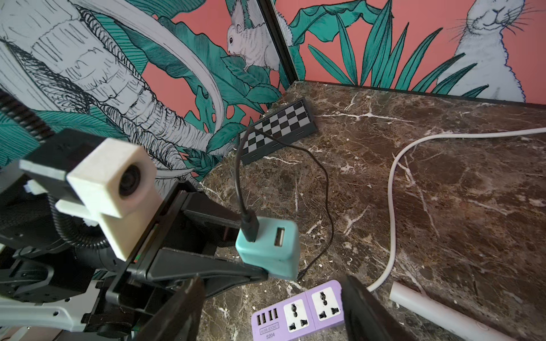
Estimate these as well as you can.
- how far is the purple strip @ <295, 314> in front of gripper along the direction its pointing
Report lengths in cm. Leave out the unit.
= 11.1
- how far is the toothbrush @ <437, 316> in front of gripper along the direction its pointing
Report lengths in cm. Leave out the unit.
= 7.7
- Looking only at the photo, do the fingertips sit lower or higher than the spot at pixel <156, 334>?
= higher
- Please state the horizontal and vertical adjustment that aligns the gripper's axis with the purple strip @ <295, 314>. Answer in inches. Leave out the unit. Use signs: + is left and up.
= (-1.4, -8.7)
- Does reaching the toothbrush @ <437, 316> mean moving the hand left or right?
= right
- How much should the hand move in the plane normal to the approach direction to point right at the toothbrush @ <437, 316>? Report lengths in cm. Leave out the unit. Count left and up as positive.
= (-20.5, -16.1)
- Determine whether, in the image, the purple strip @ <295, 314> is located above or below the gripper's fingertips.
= below
